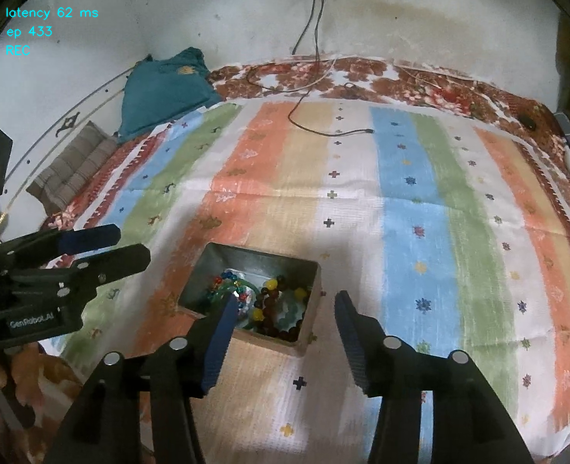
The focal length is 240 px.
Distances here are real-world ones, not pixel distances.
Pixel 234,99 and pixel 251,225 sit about 23 inches from each other.
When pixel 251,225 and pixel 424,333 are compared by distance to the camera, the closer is pixel 424,333.
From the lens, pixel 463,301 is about 9 inches away.
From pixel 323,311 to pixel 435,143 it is 19 inches.
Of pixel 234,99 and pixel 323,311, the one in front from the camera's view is pixel 323,311.
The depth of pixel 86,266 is 4 inches.
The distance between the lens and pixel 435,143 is 18 inches.
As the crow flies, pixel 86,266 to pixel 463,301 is 15 inches.
